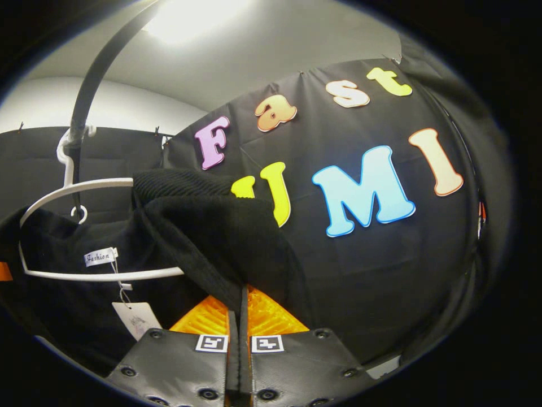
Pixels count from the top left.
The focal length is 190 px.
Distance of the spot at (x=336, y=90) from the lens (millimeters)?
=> Maybe 685 mm.
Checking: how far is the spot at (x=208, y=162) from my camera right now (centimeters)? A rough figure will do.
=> About 99 cm from the camera.
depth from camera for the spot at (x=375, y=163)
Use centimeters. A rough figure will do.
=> Maybe 59 cm.
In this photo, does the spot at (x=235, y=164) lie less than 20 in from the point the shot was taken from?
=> No.
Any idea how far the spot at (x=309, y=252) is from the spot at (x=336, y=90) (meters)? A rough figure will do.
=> 0.86 m
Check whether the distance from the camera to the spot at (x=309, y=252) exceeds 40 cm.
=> Yes.
